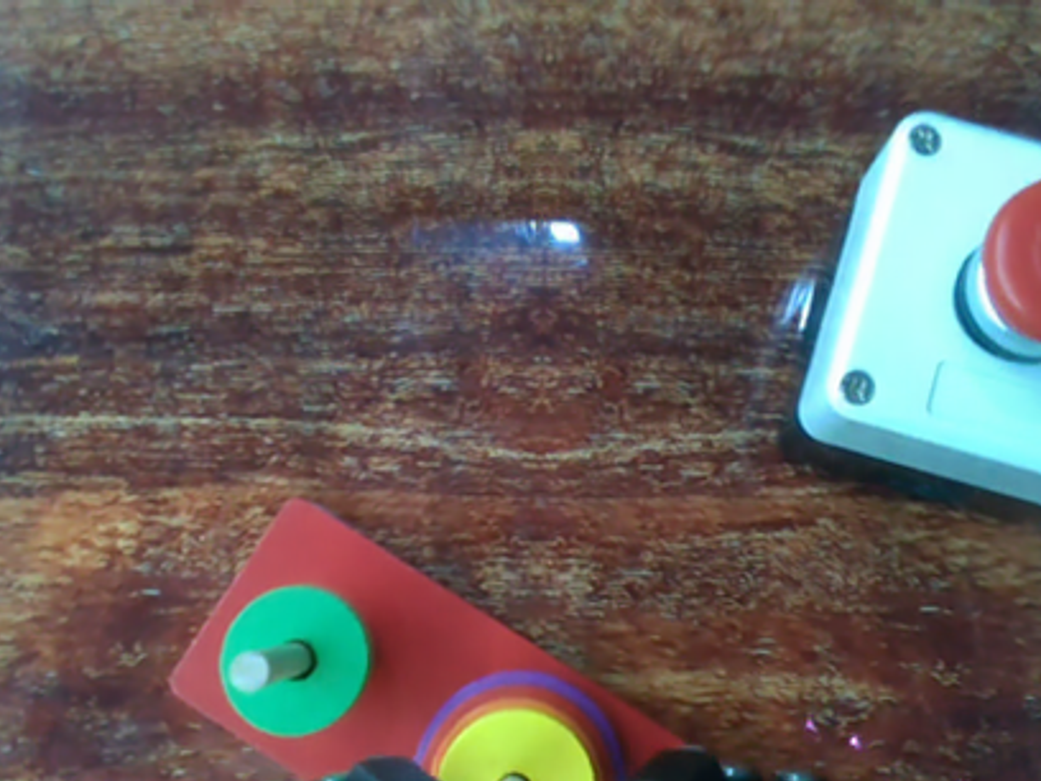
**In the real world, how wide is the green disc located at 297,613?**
0.033 metres

